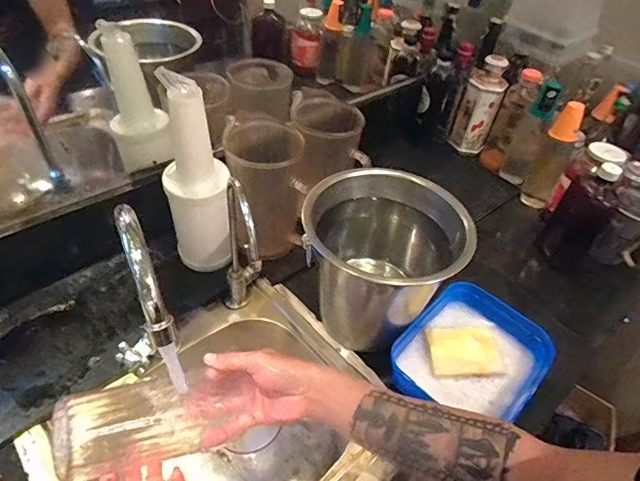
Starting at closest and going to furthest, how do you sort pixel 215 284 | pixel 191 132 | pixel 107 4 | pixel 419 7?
pixel 191 132
pixel 215 284
pixel 419 7
pixel 107 4

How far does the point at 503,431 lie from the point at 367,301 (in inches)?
10.40

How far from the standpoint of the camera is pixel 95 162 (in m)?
1.095

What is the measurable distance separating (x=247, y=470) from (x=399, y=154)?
87.0 cm

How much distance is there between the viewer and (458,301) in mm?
671

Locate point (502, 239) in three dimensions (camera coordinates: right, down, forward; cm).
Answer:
(41.2, -0.2, 96.8)

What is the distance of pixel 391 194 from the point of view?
621 millimetres

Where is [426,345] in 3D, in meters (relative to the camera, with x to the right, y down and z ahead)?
(0.155, 0.152, 0.620)

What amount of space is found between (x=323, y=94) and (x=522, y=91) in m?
0.471

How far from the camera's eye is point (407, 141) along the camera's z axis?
3.792 ft

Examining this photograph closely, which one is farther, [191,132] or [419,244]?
[419,244]

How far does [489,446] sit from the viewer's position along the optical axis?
40.1 centimetres

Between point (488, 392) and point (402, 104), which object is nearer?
point (488, 392)

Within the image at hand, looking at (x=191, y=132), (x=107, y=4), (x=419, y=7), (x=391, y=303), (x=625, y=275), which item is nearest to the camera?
(x=191, y=132)

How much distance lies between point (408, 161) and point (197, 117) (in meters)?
0.764

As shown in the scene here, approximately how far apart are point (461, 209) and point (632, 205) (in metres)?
0.428

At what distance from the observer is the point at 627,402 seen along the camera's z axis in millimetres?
1307

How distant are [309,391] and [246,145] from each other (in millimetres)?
441

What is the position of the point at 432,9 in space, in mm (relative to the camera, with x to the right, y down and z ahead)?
(301, -617, 1146)

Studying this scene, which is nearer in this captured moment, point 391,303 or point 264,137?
point 391,303

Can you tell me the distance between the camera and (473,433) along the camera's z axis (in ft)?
1.347

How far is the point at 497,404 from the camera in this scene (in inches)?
22.44

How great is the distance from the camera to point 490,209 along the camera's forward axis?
970mm
